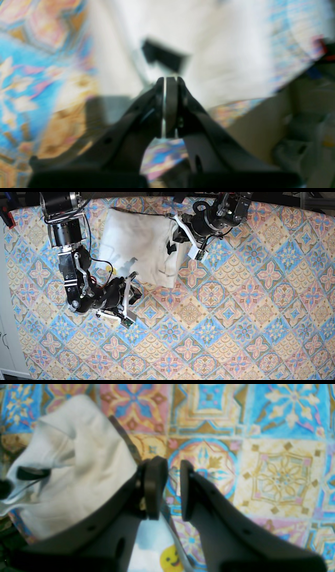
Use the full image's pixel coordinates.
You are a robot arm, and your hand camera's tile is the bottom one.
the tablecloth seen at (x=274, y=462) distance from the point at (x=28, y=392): 0.322 metres.
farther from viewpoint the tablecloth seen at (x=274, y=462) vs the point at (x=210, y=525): The tablecloth seen at (x=274, y=462).
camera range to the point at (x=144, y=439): 0.176 metres.
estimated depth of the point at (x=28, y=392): 0.187 metres.
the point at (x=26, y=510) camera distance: 0.181 metres.
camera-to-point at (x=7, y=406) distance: 0.194 metres.
